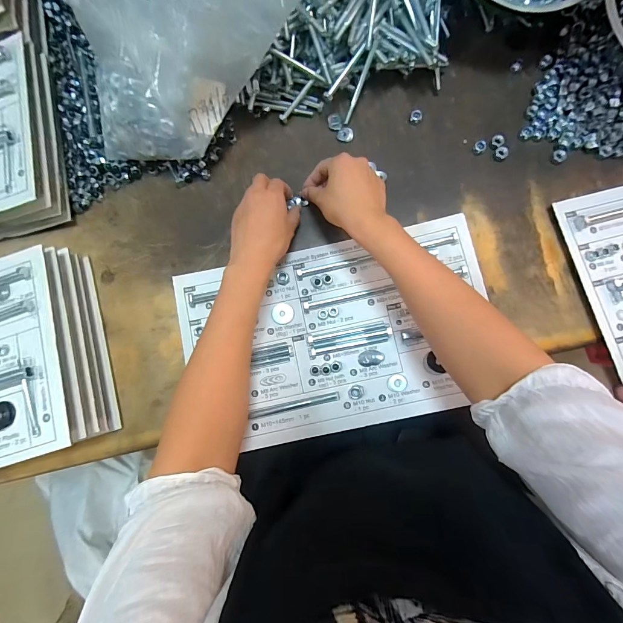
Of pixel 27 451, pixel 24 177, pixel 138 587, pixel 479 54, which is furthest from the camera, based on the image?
pixel 479 54

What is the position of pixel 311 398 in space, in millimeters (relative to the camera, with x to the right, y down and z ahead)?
(0, 111, 431)

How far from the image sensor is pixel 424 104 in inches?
18.84

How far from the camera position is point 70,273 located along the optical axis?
1.436ft

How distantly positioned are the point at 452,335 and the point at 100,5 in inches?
20.25

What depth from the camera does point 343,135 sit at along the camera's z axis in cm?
47.7

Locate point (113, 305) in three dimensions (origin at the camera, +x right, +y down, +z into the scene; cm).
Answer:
(-27.4, -0.9, 46.4)

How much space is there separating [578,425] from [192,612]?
0.30 metres

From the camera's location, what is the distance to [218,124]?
42.7cm

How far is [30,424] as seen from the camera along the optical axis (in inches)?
14.52

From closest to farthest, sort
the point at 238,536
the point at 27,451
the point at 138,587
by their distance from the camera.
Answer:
the point at 138,587 < the point at 238,536 < the point at 27,451

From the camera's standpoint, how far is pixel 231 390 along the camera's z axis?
1.135 feet

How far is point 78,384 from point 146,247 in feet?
0.65

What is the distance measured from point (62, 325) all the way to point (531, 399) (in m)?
0.49

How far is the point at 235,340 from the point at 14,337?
0.27 metres

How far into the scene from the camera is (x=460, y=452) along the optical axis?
0.35 m

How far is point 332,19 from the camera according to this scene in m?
0.43

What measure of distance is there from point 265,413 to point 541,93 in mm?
573

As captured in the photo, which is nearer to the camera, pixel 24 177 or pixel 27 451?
pixel 27 451

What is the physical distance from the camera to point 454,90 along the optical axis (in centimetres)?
48.0

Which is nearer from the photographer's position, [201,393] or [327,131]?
[201,393]

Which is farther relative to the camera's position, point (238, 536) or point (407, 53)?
point (407, 53)

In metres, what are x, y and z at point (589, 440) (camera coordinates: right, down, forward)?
(0.192, 0.089, 0.232)
